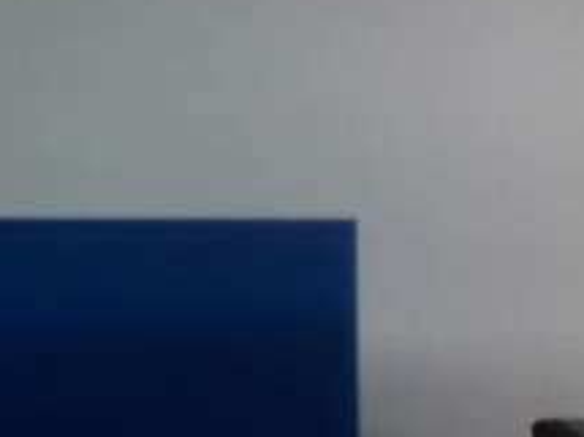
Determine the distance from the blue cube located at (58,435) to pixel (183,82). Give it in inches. 2.7 inches
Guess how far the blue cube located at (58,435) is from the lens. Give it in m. 0.099 meters
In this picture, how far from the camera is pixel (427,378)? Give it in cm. 16.2 centimeters
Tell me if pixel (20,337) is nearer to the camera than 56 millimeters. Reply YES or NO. NO
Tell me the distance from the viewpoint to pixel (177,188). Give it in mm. 158 millimeters
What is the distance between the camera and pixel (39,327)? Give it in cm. 9.9 centimeters
